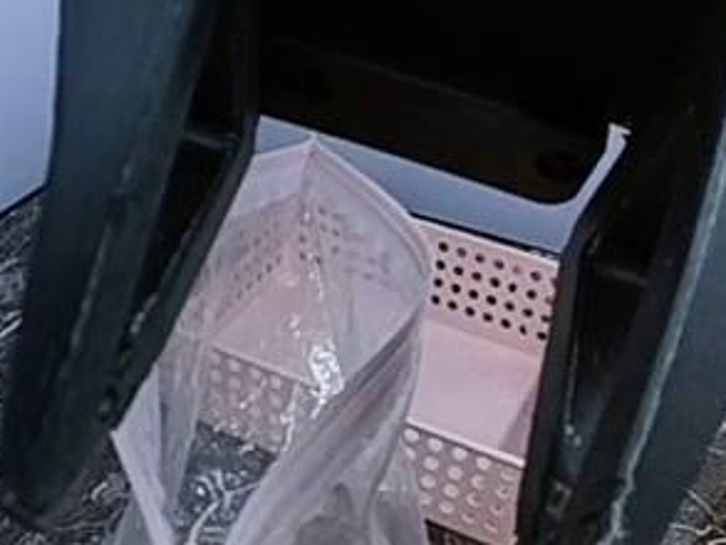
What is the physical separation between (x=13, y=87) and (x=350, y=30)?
77.0 cm

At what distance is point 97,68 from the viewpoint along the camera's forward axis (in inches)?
2.80

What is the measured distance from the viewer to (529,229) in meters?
0.863

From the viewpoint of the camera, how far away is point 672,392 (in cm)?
7.0

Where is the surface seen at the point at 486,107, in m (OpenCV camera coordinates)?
(0.018, -0.022, 0.116)

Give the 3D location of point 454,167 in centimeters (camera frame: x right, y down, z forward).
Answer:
(1.4, -1.6, 12.9)

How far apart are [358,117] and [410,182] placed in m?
0.762

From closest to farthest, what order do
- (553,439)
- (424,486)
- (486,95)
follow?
1. (553,439)
2. (486,95)
3. (424,486)

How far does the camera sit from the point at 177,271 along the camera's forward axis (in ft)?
0.327

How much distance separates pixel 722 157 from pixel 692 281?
1.1 cm

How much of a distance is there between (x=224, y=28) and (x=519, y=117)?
0.146 feet

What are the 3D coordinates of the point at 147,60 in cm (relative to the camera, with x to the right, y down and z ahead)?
(-1.8, -1.9, 7.1)

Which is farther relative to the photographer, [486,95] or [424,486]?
[424,486]

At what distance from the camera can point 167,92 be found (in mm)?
72

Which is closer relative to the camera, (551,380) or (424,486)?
(551,380)

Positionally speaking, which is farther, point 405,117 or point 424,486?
point 424,486

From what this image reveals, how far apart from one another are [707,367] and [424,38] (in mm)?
64

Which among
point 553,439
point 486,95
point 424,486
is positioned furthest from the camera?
point 424,486

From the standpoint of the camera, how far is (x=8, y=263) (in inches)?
27.90

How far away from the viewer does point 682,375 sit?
7.0 cm

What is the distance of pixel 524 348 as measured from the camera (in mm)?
654

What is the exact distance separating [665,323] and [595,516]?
1.7 centimetres

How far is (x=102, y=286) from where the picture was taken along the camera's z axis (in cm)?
7.0
